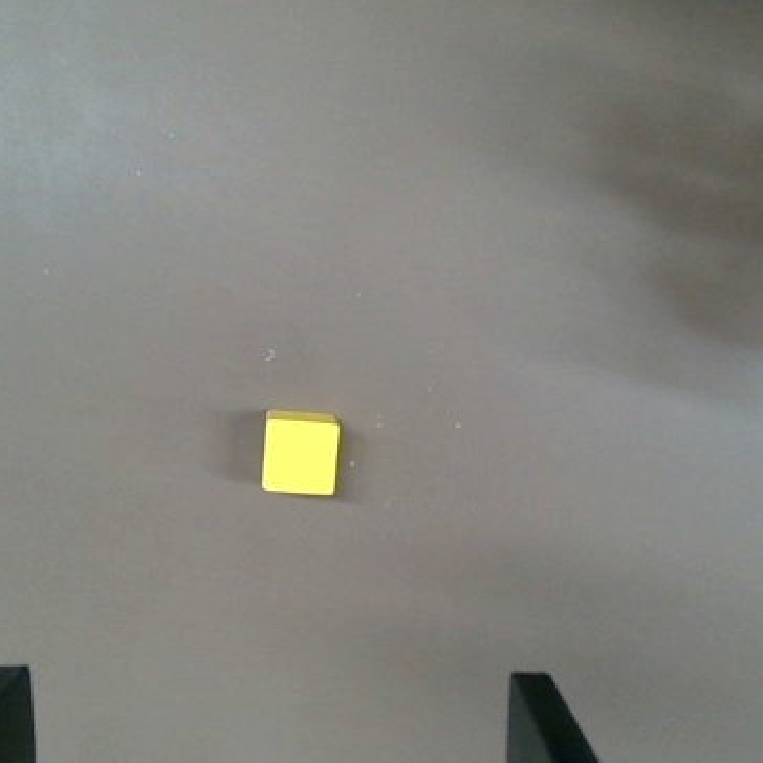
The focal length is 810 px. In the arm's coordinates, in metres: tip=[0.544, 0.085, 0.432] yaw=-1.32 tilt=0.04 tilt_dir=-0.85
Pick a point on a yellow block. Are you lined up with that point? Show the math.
Yellow block: at (296, 458)
Spot straight below the gripper: (291, 429)
Gap right in the image ≈ 0.003 m
Gap up in the image ≈ -0.019 m
Image right, in the arm's axes = (cos(yaw), sin(yaw)) = (cos(-1.32), sin(-1.32)) = (0.248, -0.969)
Image up, in the arm's axes = (-sin(yaw), cos(yaw)) = (0.969, 0.248)
Move = gap right × image right + gap up × image up = 0.003 × (0.248, -0.969) + (-0.019) × (0.969, 0.248) = (-0.018, -0.008) m
Target = tip + move = (0.544, 0.085) + (-0.018, -0.008) = (0.526, 0.077) m
Distance to move = √((-0.018)² + (-0.008)²) = 0.01970 m
Lined up (within 0.02 m)? 0.01970 < 0.02, so yes
